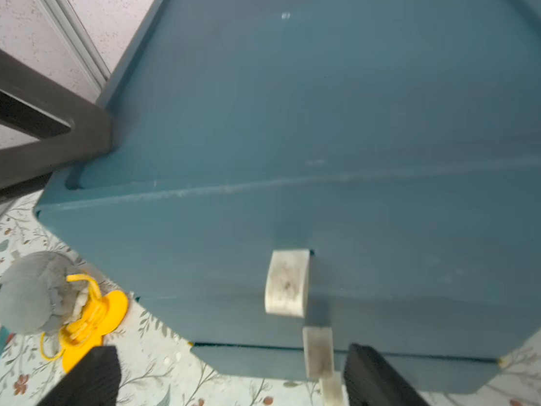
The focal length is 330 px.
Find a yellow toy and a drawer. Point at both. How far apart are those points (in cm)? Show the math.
Yellow toy: at (106, 309), depth ≈ 35.0 cm
Drawer: at (444, 327), depth ≈ 14.9 cm
Offset across the image ≈ 24.0 cm
Depth offset = 35.0 − 14.9 = 20.1 cm
Total distance = √(offset across the image² + depth offset²) = √(24.0² + 20.1²) = 31.3 cm
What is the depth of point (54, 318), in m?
0.33
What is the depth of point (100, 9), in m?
0.61
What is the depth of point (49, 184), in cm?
12.5
